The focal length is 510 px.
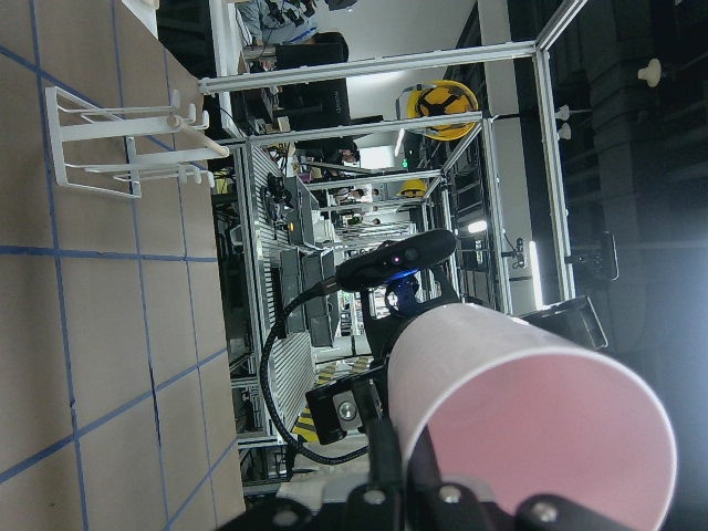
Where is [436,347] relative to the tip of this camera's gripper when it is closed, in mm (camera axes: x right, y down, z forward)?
(14, -31, 10)

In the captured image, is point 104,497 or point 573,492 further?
point 104,497

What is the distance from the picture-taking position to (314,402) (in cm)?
25.7

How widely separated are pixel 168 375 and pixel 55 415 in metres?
0.355

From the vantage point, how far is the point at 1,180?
57.8cm

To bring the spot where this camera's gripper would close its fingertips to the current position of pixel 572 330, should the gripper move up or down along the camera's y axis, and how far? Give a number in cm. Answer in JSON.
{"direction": "up", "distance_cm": 2.9}

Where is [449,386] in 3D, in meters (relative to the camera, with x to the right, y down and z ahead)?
(0.024, 0.031, 0.134)

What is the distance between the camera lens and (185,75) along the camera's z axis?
1.267m

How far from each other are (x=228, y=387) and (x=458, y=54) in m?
1.061

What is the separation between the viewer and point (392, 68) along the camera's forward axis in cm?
135.0

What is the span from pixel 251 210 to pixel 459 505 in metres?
1.876

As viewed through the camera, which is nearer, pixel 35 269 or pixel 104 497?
pixel 35 269

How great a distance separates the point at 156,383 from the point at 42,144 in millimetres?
456

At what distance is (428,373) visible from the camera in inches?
6.11

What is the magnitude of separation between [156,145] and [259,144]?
94.1 cm

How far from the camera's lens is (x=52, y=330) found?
25.35 inches

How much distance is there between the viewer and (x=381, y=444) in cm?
14.1

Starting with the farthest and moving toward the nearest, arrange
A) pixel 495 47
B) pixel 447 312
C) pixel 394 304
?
pixel 495 47 → pixel 394 304 → pixel 447 312

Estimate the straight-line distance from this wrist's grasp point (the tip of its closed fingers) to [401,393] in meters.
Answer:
0.018

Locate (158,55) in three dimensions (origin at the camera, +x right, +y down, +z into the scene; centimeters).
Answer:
(-42.7, -45.6, 110.3)

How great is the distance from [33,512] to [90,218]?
15.57 inches

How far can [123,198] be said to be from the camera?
0.870m

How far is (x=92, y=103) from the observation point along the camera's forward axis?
2.622 ft

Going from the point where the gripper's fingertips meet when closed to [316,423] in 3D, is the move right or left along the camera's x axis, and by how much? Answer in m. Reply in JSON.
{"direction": "left", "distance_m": 0.032}

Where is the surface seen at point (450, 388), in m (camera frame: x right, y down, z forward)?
(0.024, 0.031, 0.133)

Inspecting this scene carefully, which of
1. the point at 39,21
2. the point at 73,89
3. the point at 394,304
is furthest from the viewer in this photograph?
the point at 73,89

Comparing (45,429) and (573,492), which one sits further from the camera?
(45,429)
